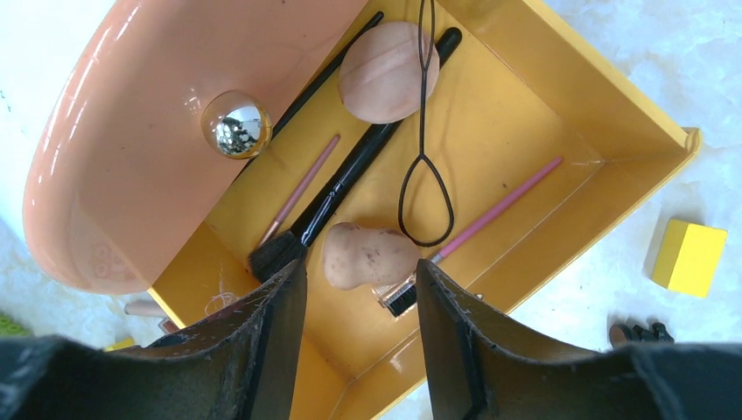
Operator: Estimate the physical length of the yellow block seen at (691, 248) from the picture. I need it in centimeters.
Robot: 4.9cm.
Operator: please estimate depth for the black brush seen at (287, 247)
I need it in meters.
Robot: 0.236m.
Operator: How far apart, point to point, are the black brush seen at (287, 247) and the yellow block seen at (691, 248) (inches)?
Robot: 10.9in.
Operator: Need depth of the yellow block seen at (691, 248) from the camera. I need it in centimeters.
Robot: 26.2cm.
